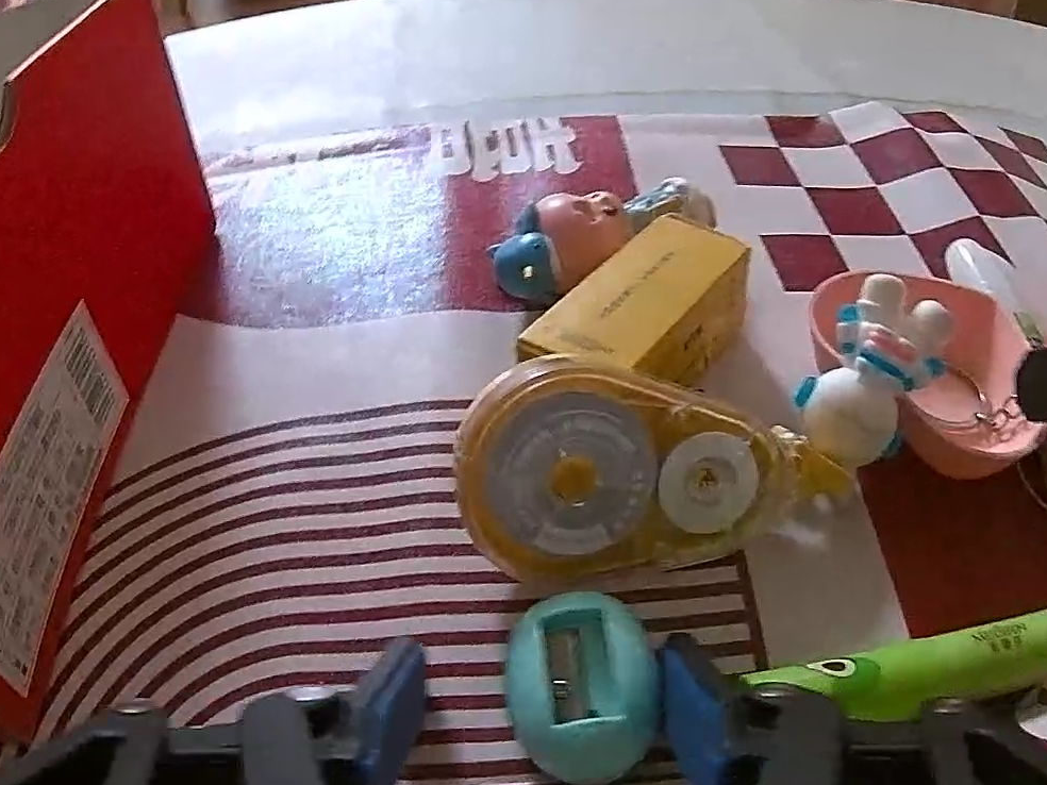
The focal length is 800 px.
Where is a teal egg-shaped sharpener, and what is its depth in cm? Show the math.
Pixel: (582, 695)
Endpoints: (504, 689), (659, 689)
Size in pixels = 659 - 504 = 155 px
Actual size ≈ 2.8 cm
Depth = focal length × actual size / size in pixels = 800 × 2.8 / 155 = 14.5 cm
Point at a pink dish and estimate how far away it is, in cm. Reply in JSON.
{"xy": [961, 435], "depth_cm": 18.3}
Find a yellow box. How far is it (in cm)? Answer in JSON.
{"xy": [659, 311], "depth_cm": 19.2}
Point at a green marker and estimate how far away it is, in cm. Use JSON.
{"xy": [1008, 656], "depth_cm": 14.8}
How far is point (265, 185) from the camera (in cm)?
29.3
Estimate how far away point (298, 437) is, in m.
0.21
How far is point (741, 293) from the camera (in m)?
0.22
